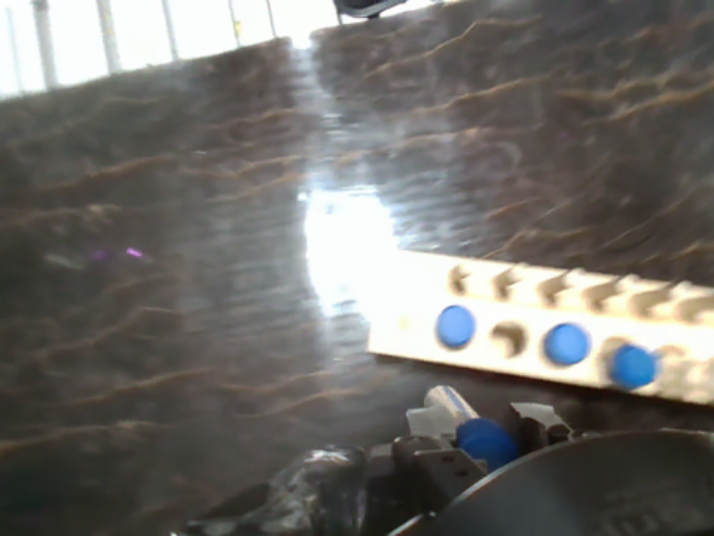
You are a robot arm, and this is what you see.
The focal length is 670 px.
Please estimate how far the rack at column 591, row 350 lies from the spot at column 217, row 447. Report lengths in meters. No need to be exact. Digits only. 0.24
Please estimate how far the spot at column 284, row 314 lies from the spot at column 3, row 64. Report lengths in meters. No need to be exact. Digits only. 0.26
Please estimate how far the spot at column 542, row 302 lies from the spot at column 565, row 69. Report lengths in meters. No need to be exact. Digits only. 0.16
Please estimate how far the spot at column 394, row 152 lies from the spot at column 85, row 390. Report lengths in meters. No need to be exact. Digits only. 0.26
